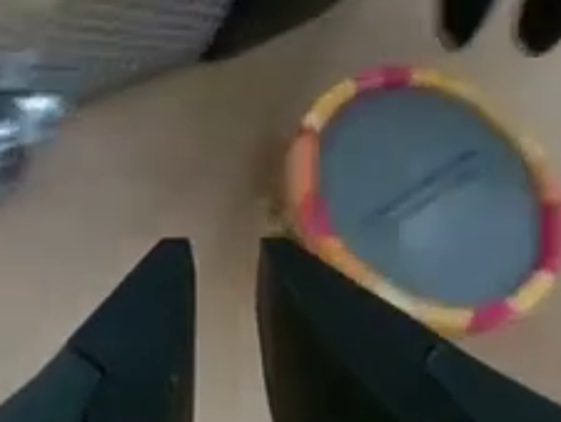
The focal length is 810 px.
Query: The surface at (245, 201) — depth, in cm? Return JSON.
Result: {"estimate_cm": 20.4}
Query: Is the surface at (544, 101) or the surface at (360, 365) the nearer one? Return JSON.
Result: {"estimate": "surface at (360, 365)"}
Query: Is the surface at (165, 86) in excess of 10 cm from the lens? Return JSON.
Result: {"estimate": true}
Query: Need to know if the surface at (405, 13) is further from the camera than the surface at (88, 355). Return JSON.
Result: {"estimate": true}
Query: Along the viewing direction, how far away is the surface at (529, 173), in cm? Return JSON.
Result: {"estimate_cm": 19.1}
